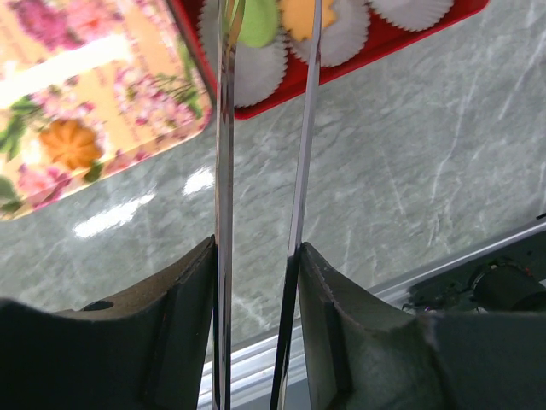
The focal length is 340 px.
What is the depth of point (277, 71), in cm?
25.7
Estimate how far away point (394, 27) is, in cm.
26.9
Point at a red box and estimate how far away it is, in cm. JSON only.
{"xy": [387, 38], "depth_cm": 27.0}
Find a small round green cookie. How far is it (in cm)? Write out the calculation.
Pixel: (260, 20)
Edges: (242, 23), (278, 23)
Size in the image = 278 - 242 = 36 px
Physical size ~ 2.7 cm
Distance from the camera = focal length * physical size / size in the image = 340 * 2.7 / 36 = 25.5 cm
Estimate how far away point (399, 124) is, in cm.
31.7
